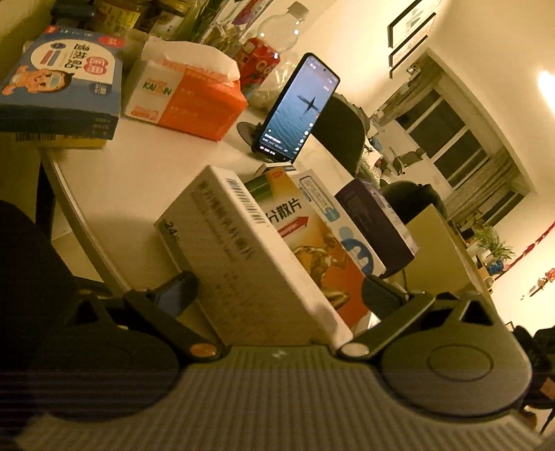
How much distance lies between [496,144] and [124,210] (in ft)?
17.000

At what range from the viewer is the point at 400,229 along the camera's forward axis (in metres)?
0.348

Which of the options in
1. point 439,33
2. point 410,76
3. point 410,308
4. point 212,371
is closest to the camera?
point 212,371

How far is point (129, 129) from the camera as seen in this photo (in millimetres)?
204

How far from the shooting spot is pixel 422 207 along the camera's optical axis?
1.002m

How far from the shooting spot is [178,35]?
34.3 centimetres

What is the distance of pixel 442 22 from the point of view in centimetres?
195.5

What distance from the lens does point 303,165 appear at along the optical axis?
43.7cm

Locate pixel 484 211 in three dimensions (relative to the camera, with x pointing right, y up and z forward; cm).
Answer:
(378.7, 5.1, 368.8)

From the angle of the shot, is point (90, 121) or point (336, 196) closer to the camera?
point (90, 121)

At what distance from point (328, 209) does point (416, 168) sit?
4.806 meters

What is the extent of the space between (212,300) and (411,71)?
14.269ft

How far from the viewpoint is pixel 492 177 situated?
350.2 cm

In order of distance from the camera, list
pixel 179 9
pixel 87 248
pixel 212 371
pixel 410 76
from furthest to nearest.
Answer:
1. pixel 410 76
2. pixel 179 9
3. pixel 87 248
4. pixel 212 371

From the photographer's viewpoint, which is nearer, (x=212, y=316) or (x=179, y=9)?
(x=212, y=316)

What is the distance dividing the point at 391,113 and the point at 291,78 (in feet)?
15.172

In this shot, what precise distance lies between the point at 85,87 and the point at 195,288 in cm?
16.0

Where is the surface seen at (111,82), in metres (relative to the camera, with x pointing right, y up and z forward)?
(-0.128, 0.100, 0.147)

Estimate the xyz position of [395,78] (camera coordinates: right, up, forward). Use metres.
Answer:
(1.606, 1.867, 2.959)

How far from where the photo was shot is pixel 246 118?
1.350 feet

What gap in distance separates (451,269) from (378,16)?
4.426ft

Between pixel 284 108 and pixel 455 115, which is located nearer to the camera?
pixel 284 108

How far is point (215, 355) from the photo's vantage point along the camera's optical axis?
58mm
